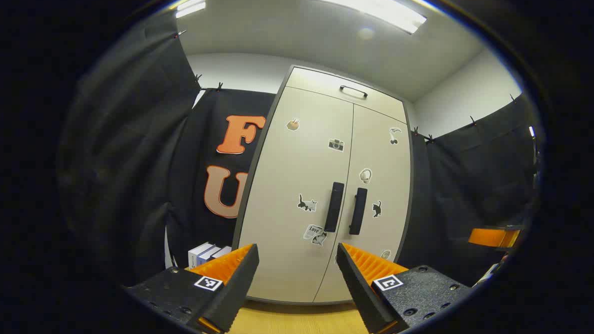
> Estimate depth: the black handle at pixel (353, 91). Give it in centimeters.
I'd estimate 53.9 cm.
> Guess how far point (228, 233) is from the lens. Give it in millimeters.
756 mm.
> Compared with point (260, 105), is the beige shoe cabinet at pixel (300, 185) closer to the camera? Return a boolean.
true
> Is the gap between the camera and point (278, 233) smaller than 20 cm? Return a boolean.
false
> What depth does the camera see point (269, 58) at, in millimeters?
1629 mm, roughly.
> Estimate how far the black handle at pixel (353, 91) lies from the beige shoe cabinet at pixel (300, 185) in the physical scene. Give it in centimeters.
It's about 46.2 cm.
